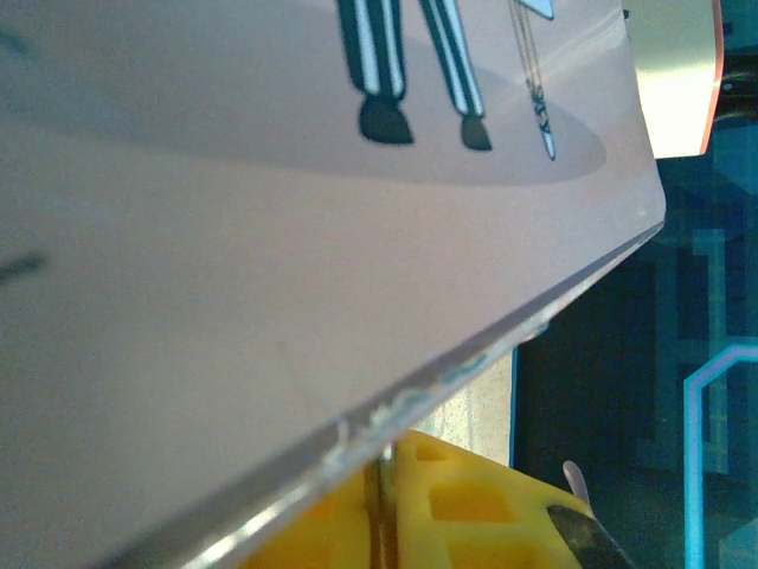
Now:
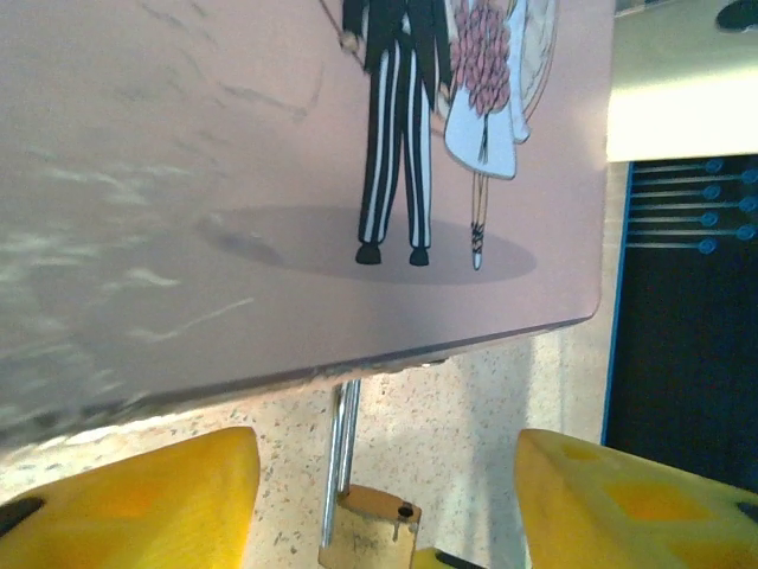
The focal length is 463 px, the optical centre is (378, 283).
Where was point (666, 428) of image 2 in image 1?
[567, 419]
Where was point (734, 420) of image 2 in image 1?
[624, 405]
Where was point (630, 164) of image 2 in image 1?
hidden
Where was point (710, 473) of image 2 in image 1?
[606, 456]
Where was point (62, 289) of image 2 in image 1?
out of view
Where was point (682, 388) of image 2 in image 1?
[579, 379]
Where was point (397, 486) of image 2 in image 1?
hidden
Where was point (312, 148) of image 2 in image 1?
out of view
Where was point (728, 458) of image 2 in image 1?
[621, 440]
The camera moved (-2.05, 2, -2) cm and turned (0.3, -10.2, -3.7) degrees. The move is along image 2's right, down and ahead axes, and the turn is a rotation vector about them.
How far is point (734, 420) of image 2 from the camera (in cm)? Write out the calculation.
In image 1: (624, 405)
Lens distortion: small
With the camera's turn undone = (624, 405) rotated by (-0.3, 10.2, 3.7) degrees = (732, 443)
Shift in y = 443 - 420 = 23 px
Pixels from centre = 443 - 283 = 160 px
Depth = (focal length * move down - pixels from centre * move ahead) / shift = (463 * 2 - 160 * (-2)) / 23 = (926 - (-320)) / 23 = 1246 / 23 = 54.2 cm
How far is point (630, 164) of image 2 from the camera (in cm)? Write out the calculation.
In image 1: hidden, so can't triangulate
Estimated depth: about 62.8 cm
